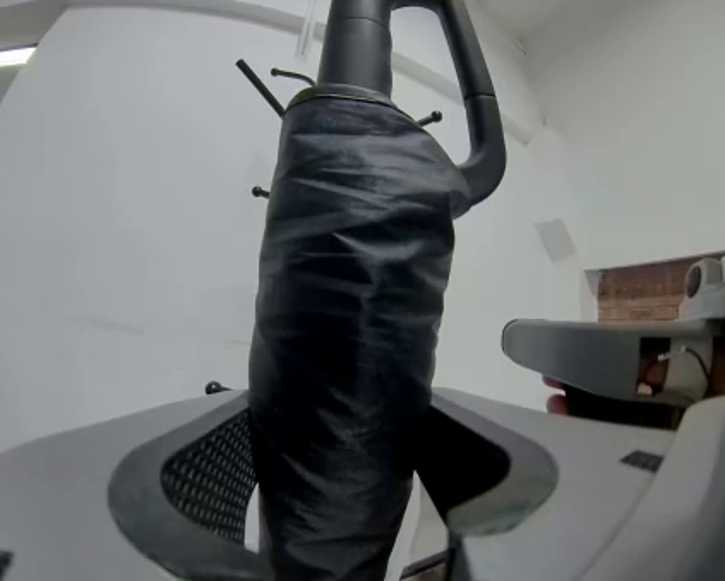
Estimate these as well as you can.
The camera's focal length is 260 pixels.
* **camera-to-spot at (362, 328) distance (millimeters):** 71
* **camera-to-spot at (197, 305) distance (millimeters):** 556
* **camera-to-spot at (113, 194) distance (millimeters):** 454
